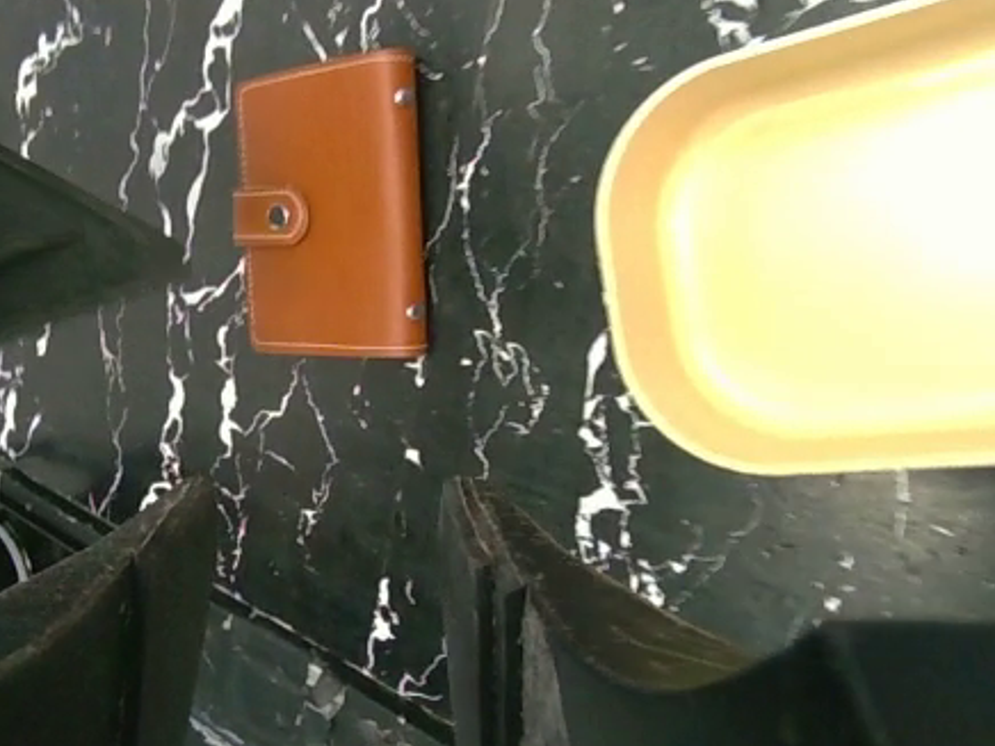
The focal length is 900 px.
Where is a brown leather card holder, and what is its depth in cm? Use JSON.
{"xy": [325, 206], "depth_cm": 32.3}
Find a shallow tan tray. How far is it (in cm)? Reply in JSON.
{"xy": [854, 211], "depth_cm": 23.6}
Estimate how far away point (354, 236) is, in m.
0.317
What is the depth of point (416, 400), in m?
0.330
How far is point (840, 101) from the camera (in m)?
0.231
